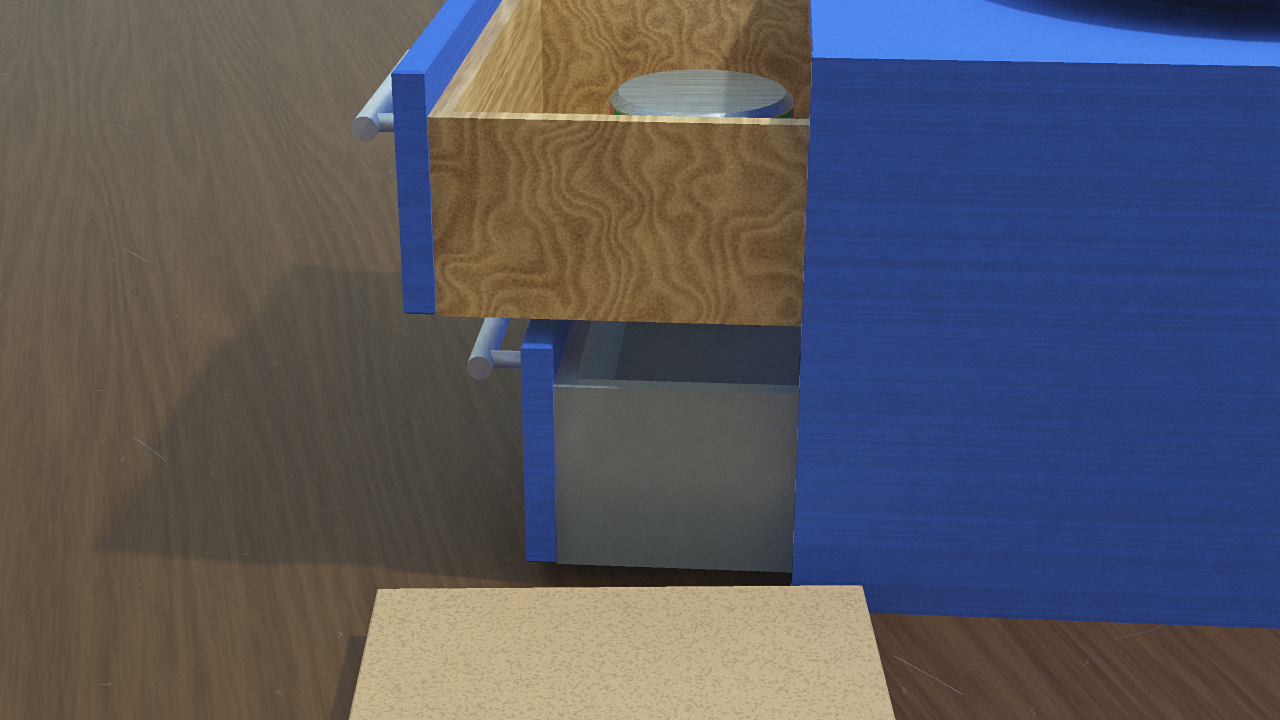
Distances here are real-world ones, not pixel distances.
The distance from pixel (890, 425) to pixel (899, 465) is 1.7 cm.
From the look of it, pixel (709, 602) is 68.7 cm from the camera.
Pixel (600, 97) is at a depth of 94.0 cm.
In camera coordinates, pixel (1078, 139) has a depth of 64.2 cm.
The 3D distance between pixel (630, 308) and pixel (709, 602) comes to 11.3 cm.
From the lens, pixel (899, 465) is about 69.6 cm away.
The distance from pixel (1078, 139) to pixel (600, 97) is 34.9 cm.
